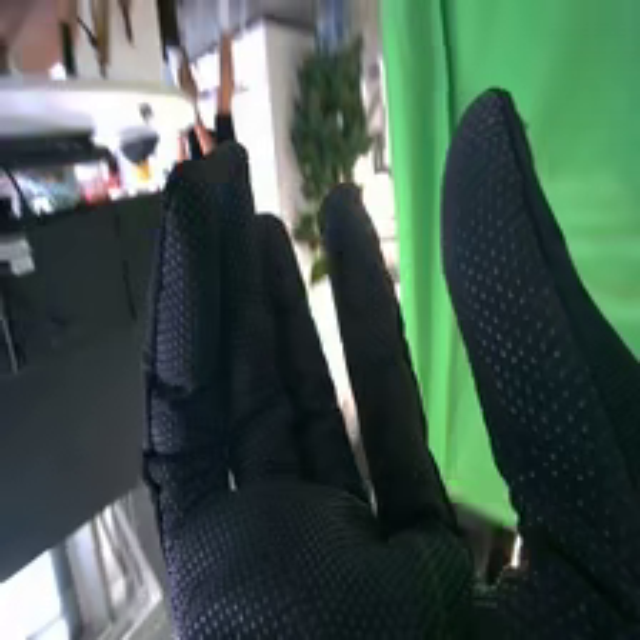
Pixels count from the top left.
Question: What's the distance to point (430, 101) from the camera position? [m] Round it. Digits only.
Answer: 1.22

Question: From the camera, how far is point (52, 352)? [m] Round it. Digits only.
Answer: 0.60

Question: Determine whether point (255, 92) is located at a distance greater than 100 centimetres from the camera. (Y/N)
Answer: Y.

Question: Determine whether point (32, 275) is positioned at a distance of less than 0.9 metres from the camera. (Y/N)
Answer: Y.

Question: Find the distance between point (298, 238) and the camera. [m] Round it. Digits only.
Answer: 2.91

